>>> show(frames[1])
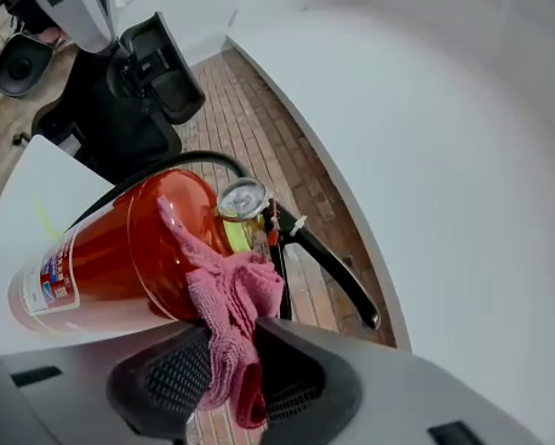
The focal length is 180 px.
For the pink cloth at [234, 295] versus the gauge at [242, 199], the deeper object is the gauge.
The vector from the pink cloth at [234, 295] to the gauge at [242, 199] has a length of 0.068m.
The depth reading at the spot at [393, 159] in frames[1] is 0.540m.
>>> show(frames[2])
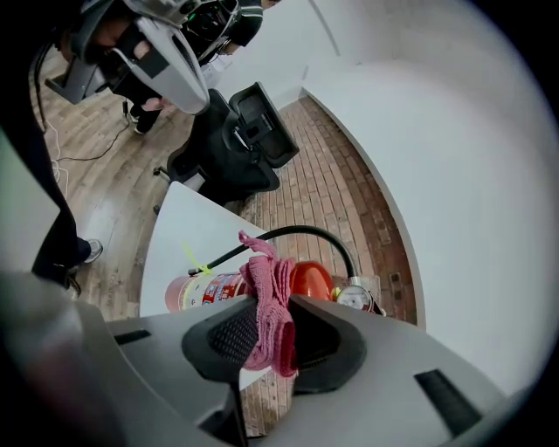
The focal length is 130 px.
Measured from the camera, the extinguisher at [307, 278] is 0.139m away.
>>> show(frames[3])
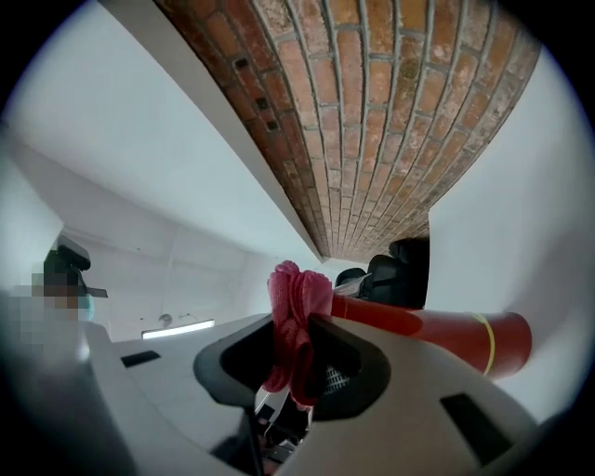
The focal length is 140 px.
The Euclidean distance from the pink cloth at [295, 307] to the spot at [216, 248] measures 2.654m.
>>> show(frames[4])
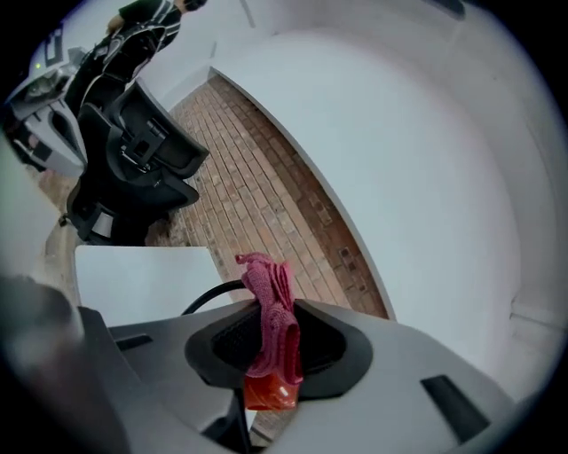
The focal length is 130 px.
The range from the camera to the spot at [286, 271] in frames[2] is 0.111m.
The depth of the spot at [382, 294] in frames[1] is 0.531m.
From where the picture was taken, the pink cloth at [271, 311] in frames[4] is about 0.093m away.
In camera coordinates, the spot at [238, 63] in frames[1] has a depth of 1.312m.
